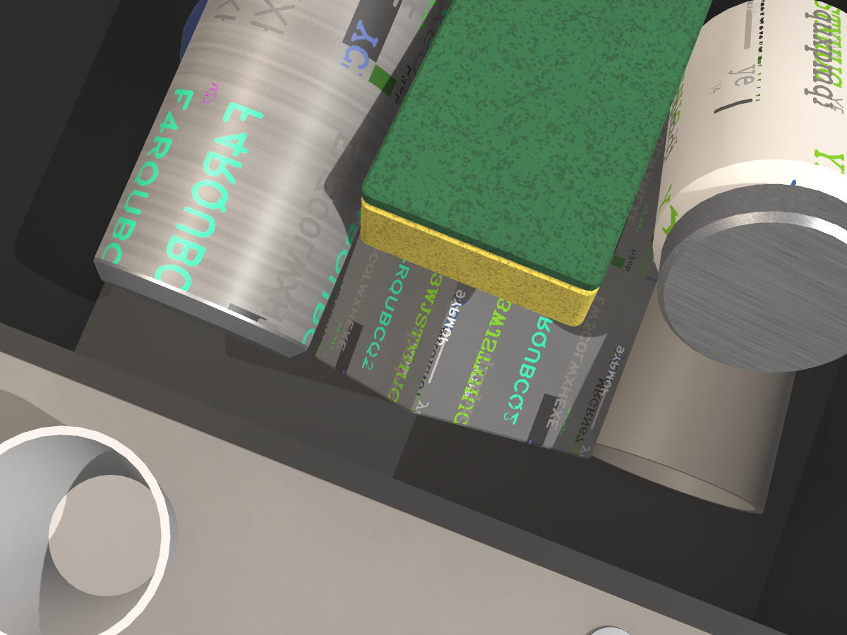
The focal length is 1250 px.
Q: Tell me which of the jar at column 759, row 190 and the cup at column 78, row 533 is more distant from the lens.
A: the cup
Q: Range to the surface at column 670, row 270 in centimeters?
A: around 33.8 cm
Q: Answer this for the image: the surface at column 658, row 156 closer to the camera than the surface at column 664, row 220?
A: no
